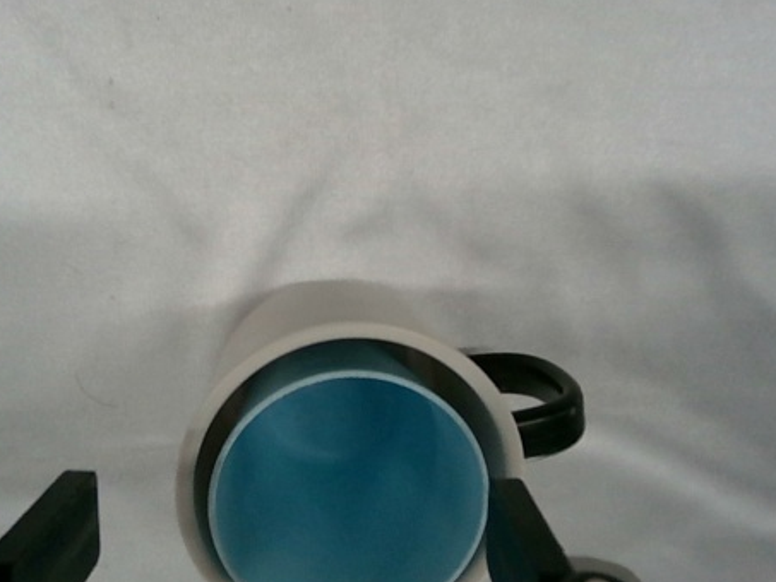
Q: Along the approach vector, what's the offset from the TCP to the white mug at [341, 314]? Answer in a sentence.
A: For the fingertips to be even with the white mug at [341, 314], the arm must advance 6.4 centimeters.
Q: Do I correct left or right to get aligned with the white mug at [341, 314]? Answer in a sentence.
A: The lateral correction needed for the white mug at [341, 314] is to the right.
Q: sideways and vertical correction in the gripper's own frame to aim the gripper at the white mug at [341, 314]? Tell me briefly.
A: Move 1.2 centimeters right and 3.8 centimeters up.
